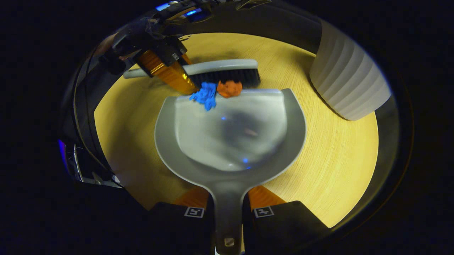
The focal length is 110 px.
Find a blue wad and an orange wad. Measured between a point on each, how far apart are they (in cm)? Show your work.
Blue wad: pixel (205, 95), depth ~ 16.8 cm
Orange wad: pixel (229, 88), depth ~ 15.5 cm
Difference in the image plane ~ 3.9 cm
Depth difference = 16.8 - 15.5 = 1.3 cm
Total distance = sqrt(difference in the image plane**2 + depth difference**2) = sqrt(3.9**2 + 1.3**2) = 4.1 cm
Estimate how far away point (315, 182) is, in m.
0.117
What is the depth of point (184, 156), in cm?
15.3
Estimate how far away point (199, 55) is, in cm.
24.9
